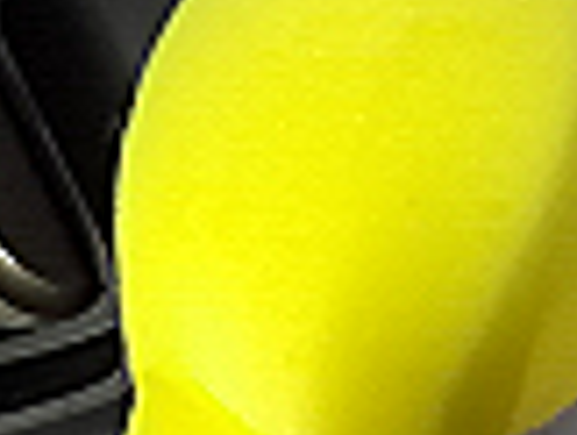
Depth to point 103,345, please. 0.34 m
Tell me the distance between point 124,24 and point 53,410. 0.21 m
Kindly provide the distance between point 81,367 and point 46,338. 0.04 m
